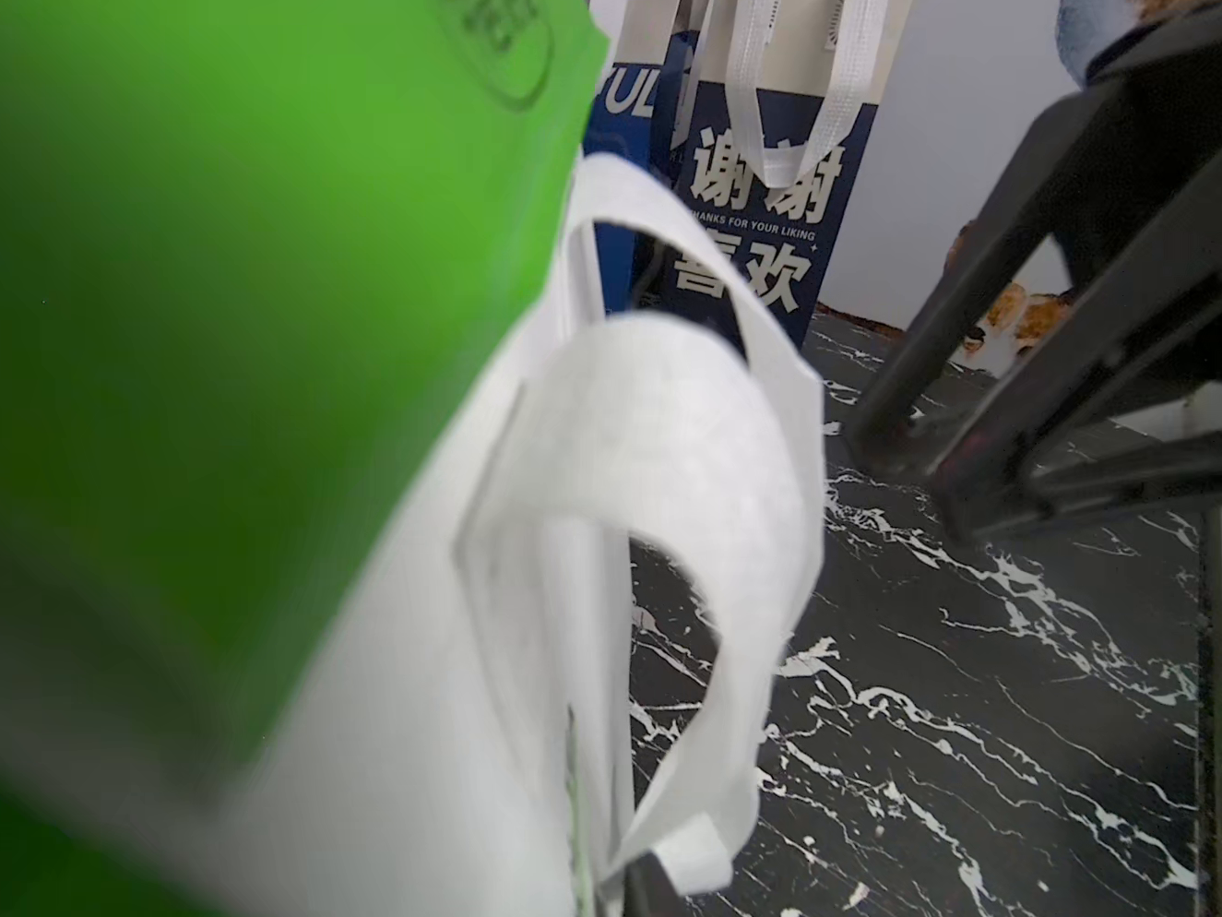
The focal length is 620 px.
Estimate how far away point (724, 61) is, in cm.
40.8
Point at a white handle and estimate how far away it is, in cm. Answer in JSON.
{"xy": [785, 162], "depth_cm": 42.1}
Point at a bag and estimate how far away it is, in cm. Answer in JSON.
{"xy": [790, 54], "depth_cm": 39.3}
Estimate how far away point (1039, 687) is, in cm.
32.9
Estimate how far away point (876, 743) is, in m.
0.30
